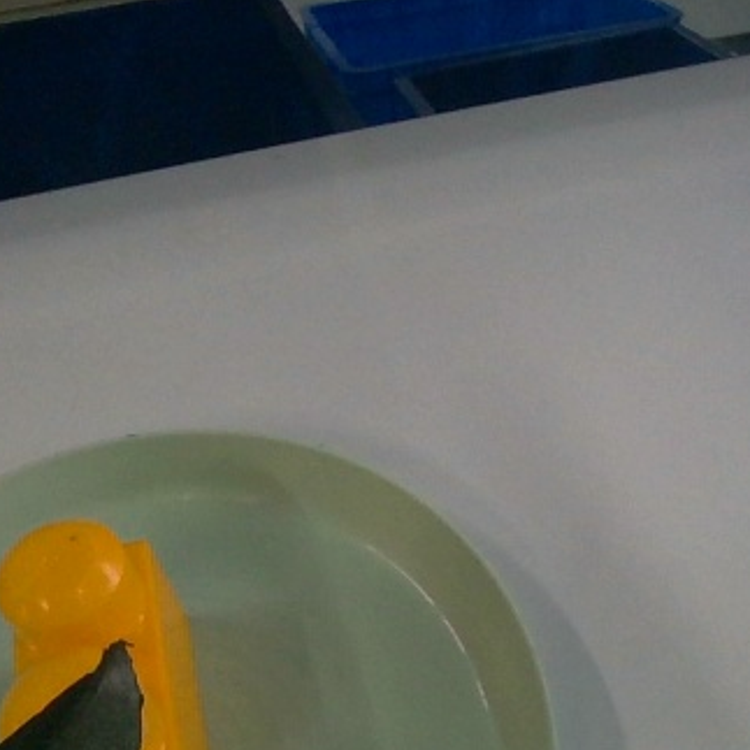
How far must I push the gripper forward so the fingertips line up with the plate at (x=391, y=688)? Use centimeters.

Roughly 9.8 cm.

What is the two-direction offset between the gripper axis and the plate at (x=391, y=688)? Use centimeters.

It's 1.9 cm to the left and 8.5 cm down.

